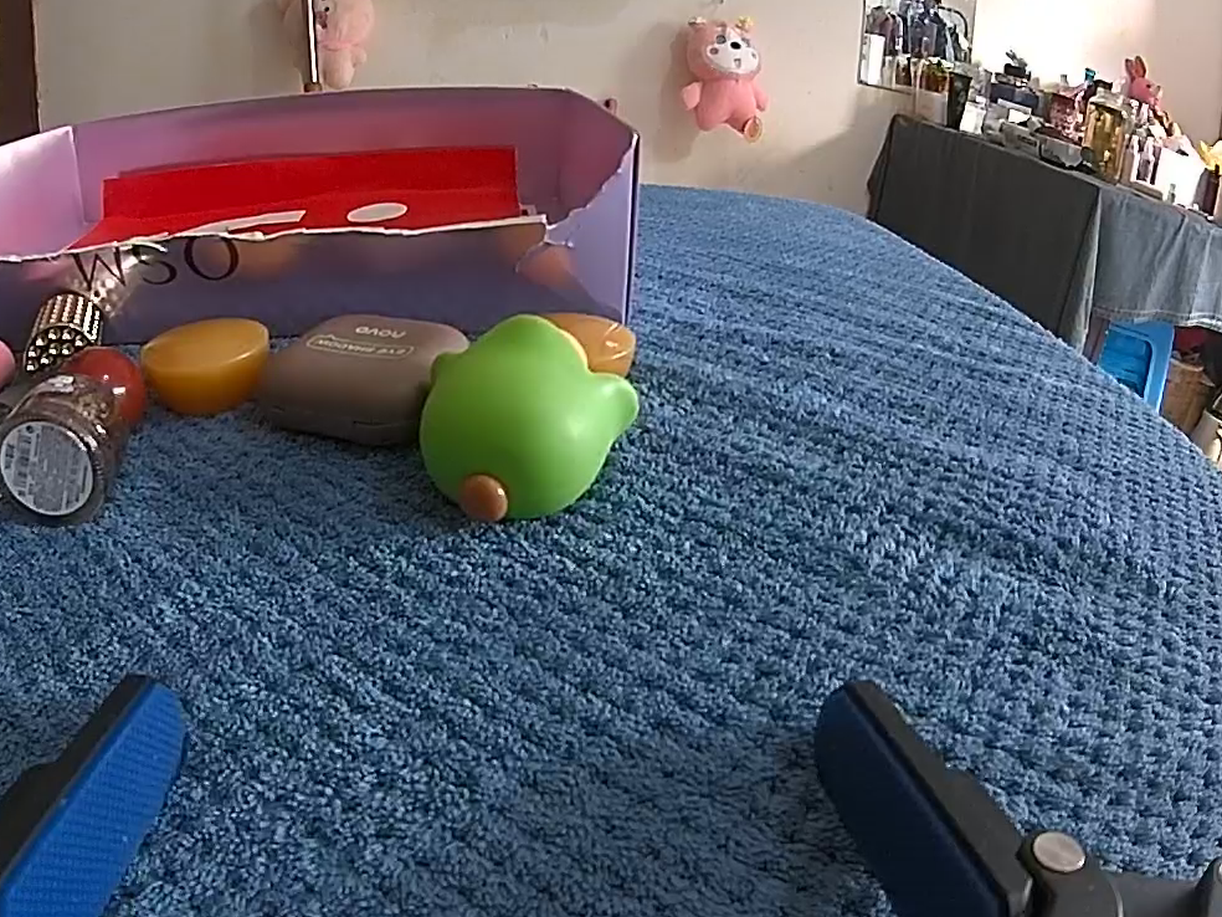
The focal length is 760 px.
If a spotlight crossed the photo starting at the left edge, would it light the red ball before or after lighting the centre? before
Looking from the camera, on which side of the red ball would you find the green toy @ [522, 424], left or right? right
